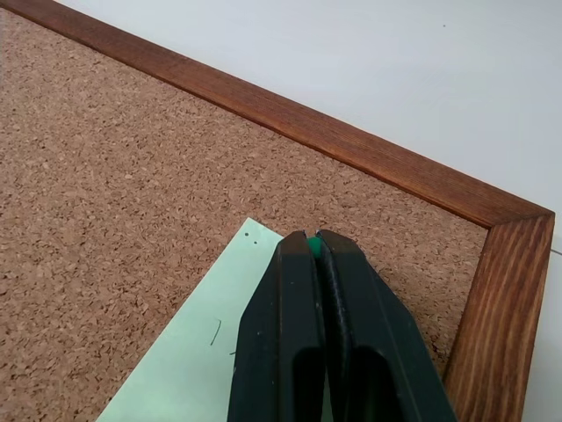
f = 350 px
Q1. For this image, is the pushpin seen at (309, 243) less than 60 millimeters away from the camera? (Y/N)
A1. N

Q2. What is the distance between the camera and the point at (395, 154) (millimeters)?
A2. 137 millimeters

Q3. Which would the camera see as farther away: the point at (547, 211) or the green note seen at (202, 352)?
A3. the point at (547, 211)

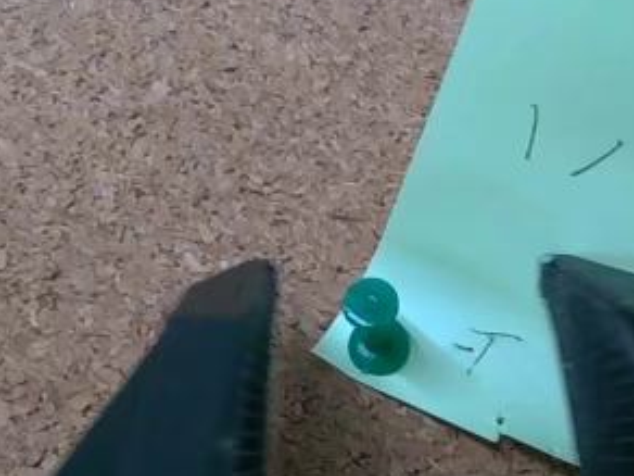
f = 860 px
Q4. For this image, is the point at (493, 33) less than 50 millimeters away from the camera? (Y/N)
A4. N

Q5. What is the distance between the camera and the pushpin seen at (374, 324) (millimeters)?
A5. 106 millimeters

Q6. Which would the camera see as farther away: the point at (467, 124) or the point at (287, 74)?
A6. the point at (287, 74)

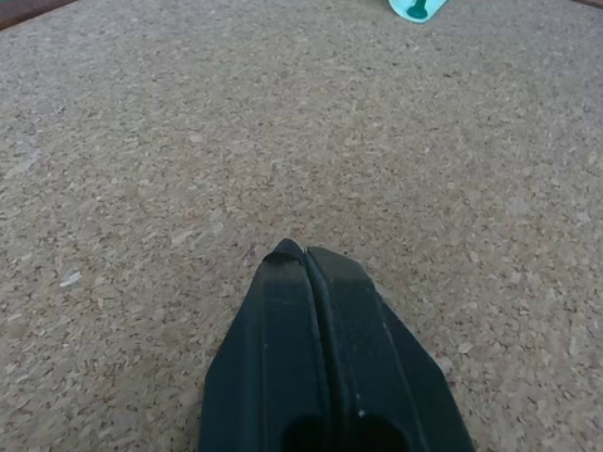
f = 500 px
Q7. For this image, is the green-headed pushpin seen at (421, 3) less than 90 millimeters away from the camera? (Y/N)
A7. N

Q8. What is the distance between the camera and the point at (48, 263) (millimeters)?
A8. 108 millimeters

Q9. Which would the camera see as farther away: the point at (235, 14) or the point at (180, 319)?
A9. the point at (235, 14)

